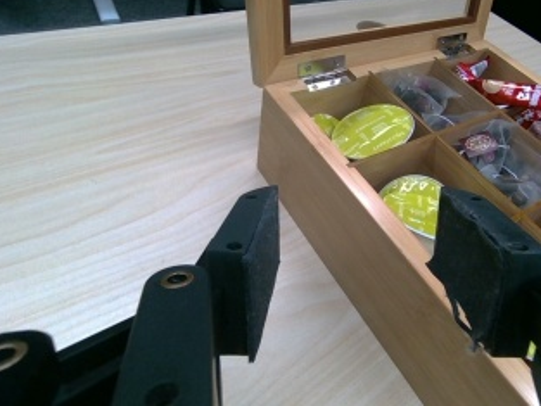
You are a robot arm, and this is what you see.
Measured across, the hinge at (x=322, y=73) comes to 2.0 centimetres.
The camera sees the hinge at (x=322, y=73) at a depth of 25.6 centimetres.
